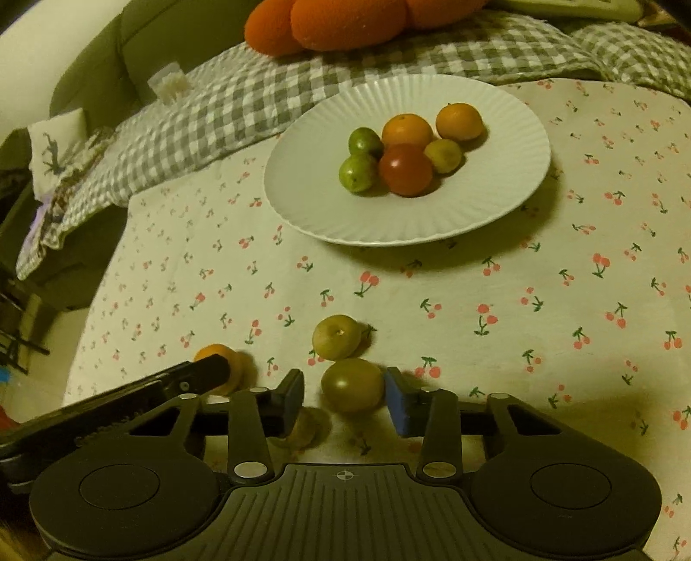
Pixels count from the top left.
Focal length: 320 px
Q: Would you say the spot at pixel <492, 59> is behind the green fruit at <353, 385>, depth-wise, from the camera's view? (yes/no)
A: Yes.
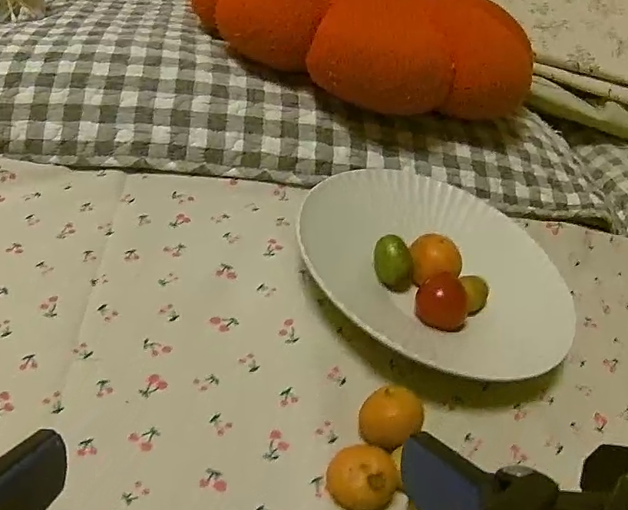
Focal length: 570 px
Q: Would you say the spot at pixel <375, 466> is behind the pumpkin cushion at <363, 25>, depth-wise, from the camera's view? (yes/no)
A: No.
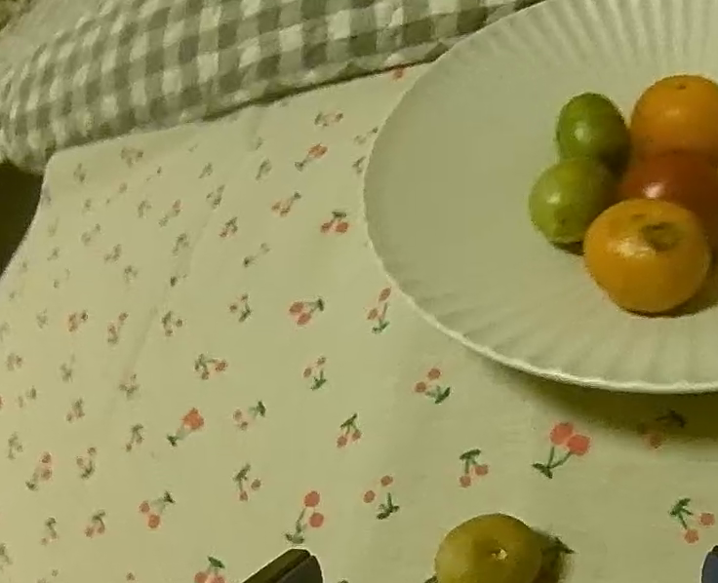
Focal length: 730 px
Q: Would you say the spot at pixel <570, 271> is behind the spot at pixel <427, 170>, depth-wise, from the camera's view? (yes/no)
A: No.
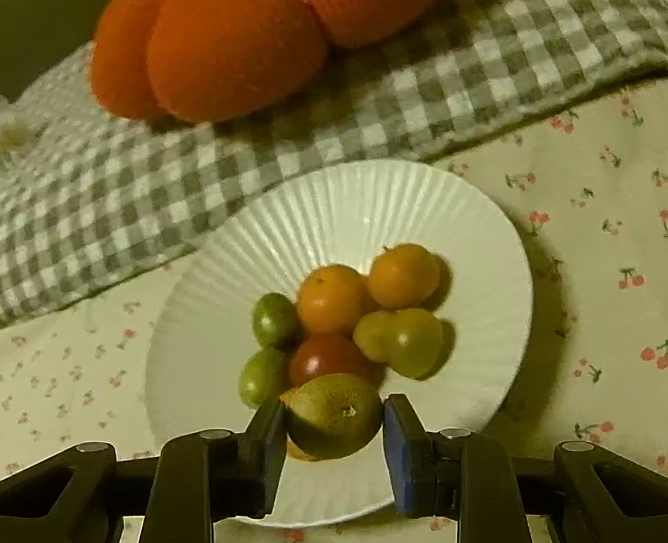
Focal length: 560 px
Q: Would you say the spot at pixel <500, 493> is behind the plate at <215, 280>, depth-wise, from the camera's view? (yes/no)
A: No.
